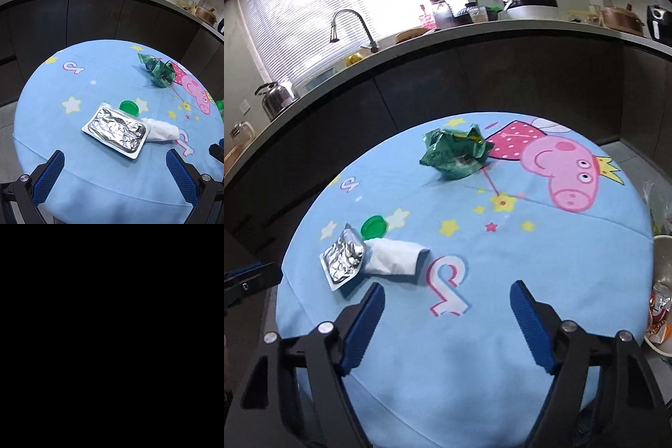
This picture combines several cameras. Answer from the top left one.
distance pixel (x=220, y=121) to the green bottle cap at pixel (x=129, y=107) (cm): 31
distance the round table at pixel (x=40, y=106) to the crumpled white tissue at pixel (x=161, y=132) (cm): 23
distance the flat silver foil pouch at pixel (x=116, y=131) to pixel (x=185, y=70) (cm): 39
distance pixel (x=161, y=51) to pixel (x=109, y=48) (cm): 99
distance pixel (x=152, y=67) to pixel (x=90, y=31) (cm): 60
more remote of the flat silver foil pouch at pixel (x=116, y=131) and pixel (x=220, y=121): pixel (x=220, y=121)
